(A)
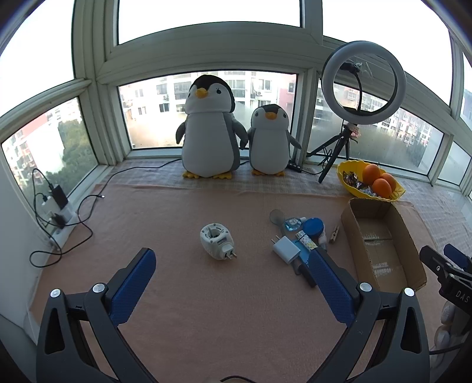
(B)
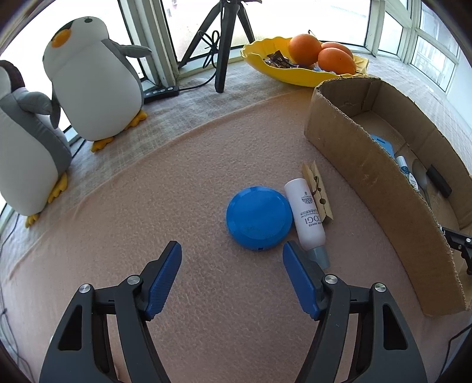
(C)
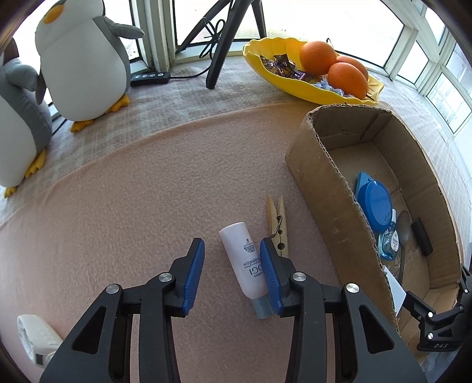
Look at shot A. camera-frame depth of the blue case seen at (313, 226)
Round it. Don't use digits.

Thirty-seven centimetres.

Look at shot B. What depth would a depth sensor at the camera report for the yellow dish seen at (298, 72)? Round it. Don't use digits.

Eighteen centimetres.

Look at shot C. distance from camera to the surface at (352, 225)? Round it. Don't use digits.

Nine centimetres.

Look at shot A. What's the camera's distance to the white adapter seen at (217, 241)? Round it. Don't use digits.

Thirty-one centimetres.

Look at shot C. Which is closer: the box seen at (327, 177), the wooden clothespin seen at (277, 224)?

The box.

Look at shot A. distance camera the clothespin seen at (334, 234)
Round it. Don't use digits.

Thirty-six centimetres.

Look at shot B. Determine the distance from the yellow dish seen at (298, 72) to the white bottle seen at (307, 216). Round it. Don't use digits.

Eighteen centimetres.

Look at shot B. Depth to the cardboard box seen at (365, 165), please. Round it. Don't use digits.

Eleven centimetres.

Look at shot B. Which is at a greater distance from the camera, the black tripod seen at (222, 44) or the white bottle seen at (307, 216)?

The black tripod.

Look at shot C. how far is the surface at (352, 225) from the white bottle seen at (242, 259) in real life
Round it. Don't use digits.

Seven centimetres.

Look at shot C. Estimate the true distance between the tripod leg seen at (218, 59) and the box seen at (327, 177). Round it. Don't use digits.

Twenty-one centimetres.

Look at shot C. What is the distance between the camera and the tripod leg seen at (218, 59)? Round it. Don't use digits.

Nineteen centimetres.

